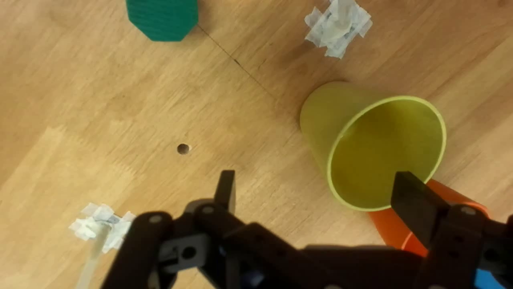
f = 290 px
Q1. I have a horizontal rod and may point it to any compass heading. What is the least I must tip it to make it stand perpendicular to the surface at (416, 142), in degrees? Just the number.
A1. 17

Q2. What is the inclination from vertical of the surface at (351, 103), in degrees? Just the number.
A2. 8

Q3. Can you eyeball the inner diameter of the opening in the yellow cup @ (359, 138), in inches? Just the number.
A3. 3

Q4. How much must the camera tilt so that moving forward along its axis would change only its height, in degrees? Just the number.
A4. 27

